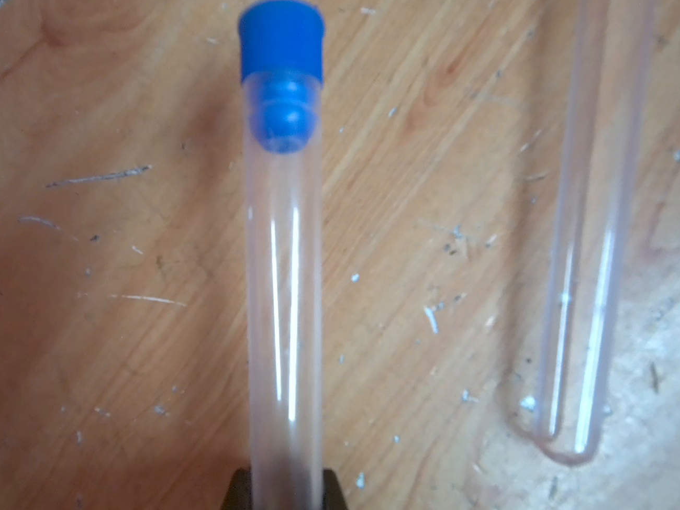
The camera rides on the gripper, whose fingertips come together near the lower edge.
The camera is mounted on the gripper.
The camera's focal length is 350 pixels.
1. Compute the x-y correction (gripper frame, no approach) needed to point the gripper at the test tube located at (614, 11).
right: 8.4cm; up: 10.7cm
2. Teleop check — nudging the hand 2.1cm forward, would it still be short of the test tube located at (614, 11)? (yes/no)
yes
